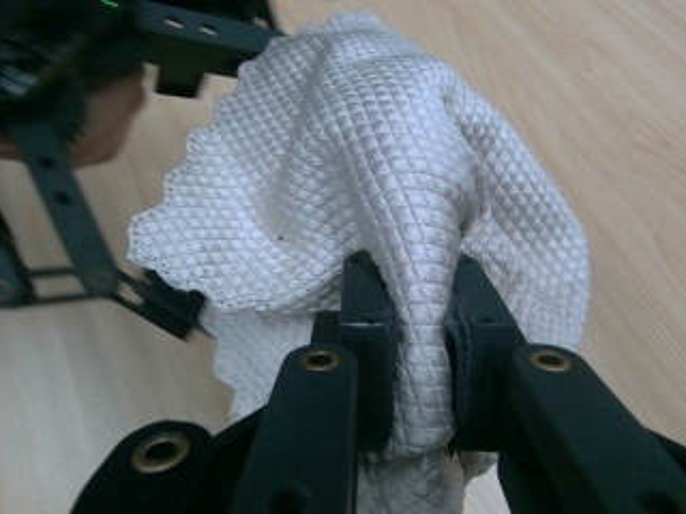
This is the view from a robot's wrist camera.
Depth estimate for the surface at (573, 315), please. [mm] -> I'd say 120 millimetres.
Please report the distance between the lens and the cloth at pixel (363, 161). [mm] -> Estimated at 93 millimetres.
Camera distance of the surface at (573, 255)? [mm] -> It's roughly 115 millimetres from the lens.
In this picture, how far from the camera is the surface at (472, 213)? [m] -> Maybe 0.103 metres.
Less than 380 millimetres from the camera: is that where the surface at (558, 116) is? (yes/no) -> yes
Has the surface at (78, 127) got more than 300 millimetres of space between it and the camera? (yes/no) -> no
